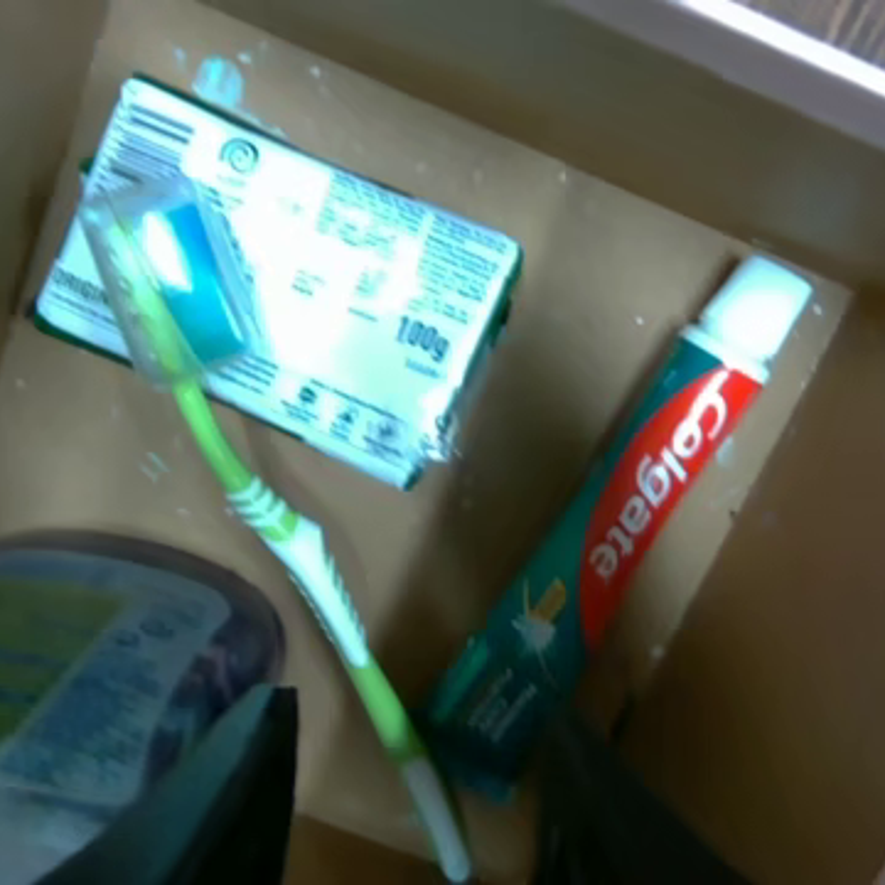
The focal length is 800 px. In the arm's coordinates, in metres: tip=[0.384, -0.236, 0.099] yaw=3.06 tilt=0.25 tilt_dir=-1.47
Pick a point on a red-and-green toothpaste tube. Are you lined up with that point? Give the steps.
Red-and-green toothpaste tube: pixel (510, 679)
Spot straight below the gripper: (430, 494)
Error right in the image ≈ 0.020 m
Error up in the image ≈ -0.039 m
Image right, in the arm's axes = (cos(yaw), sin(yaw)) = (cos(3.06), sin(3.06)) = (-0.997, 0.082)
Image up, in the arm's axes = (-sin(yaw), cos(yaw)) = (-0.082, -0.997)
Move = error right · image right + error up · image up = 0.020 · (-0.997, 0.082) + (-0.039) · (-0.082, -0.997) = (-0.017, 0.041) m
Target = tip + move = (0.384, -0.236) + (-0.017, 0.041) = (0.367, -0.195) m
Length of the move = √((-0.017)² + 0.041²) = 0.044 m
Lined up (within 0.02 m)? 0.044 ≥ 0.02, so no
